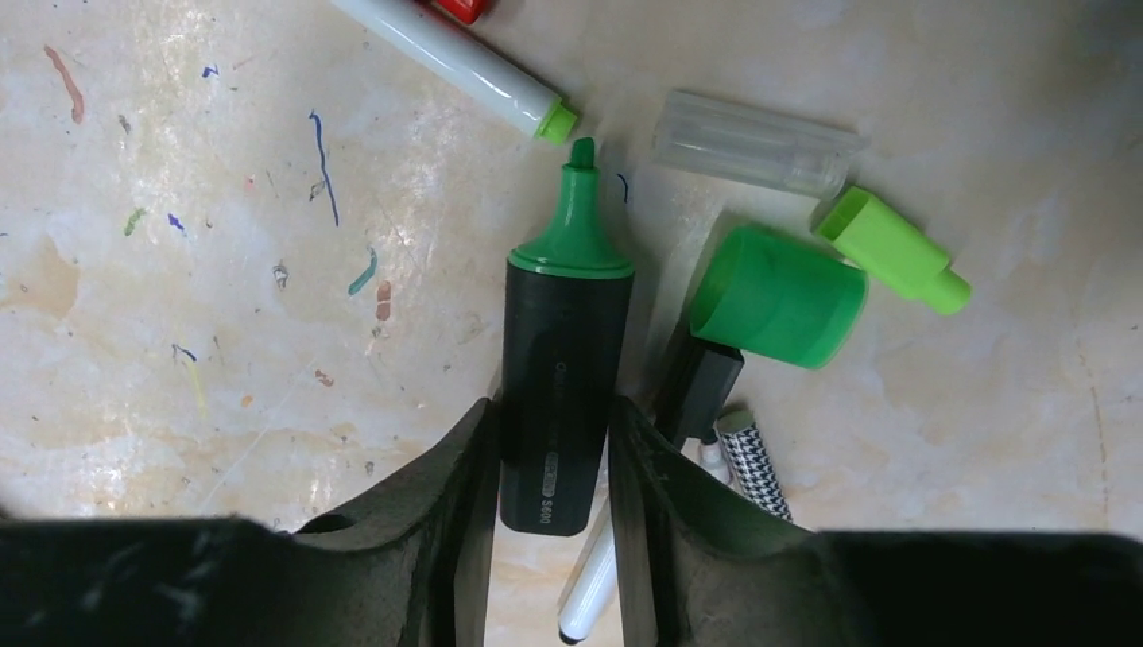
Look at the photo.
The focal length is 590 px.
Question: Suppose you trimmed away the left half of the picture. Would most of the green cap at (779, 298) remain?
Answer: Yes

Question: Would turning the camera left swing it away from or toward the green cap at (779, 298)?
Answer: Away from

